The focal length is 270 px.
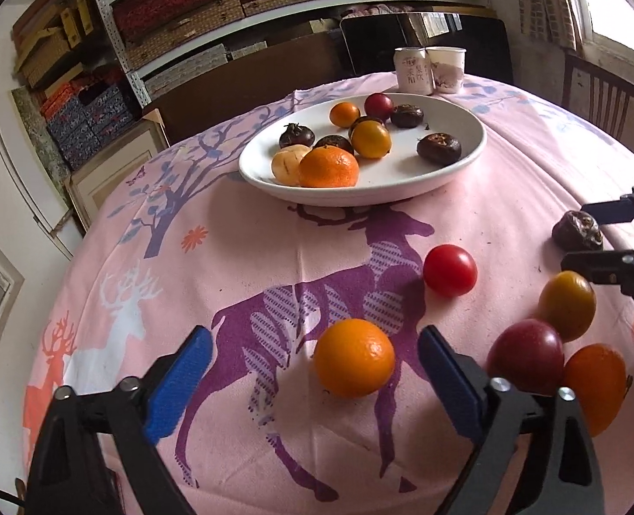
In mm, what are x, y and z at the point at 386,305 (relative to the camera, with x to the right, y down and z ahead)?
(40, 28, 149)

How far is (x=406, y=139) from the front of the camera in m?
0.262

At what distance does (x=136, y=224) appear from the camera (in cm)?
31.1

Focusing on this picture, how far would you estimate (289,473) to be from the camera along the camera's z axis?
9.6cm

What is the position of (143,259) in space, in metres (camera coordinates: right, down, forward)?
(-0.186, 0.002, 0.247)

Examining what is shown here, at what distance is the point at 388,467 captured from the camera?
89 millimetres

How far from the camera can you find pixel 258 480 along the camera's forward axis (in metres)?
0.096

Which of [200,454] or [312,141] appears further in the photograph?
[312,141]

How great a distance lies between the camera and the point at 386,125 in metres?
0.298

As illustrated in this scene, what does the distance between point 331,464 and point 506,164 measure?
282mm

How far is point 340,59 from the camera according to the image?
0.926 m

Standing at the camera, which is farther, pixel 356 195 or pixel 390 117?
pixel 390 117

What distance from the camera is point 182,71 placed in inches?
33.82

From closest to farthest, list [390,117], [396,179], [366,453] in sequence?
1. [366,453]
2. [396,179]
3. [390,117]

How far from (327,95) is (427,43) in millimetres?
2311

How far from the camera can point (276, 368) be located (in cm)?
13.9

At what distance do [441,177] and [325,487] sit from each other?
0.631 feet

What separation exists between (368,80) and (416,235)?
500mm

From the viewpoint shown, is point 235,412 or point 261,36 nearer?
point 235,412

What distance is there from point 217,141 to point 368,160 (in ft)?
1.102

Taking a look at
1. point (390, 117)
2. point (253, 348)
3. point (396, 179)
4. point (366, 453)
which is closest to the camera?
point (366, 453)

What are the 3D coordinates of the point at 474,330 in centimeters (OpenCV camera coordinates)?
(8.4, 3.9, 12.2)

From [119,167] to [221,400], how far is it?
127.4 cm
